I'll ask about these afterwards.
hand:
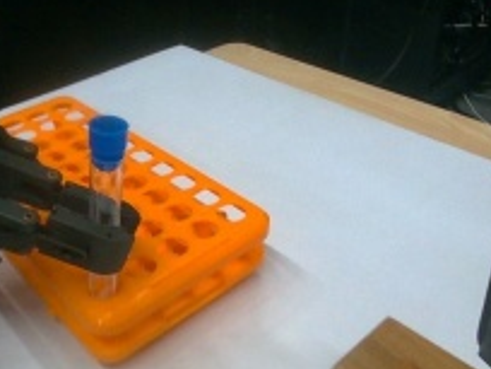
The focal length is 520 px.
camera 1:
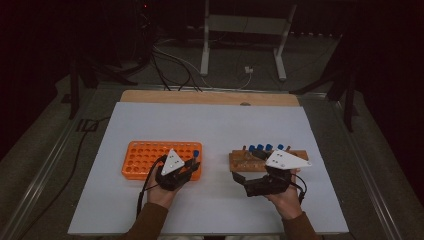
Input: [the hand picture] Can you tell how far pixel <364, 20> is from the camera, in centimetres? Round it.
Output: approx. 154 cm
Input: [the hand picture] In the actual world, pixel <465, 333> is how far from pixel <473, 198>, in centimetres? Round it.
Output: approx. 13 cm
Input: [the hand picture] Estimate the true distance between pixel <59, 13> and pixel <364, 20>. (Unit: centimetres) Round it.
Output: approx. 83 cm
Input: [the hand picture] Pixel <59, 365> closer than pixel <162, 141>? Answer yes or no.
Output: yes
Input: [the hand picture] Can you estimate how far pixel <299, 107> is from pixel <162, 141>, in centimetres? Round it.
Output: approx. 14 cm
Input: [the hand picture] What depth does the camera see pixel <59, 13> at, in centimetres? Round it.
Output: approx. 120 cm
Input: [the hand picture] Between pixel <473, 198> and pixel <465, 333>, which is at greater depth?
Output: pixel <473, 198>
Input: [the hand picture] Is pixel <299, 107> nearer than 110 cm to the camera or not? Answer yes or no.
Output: yes
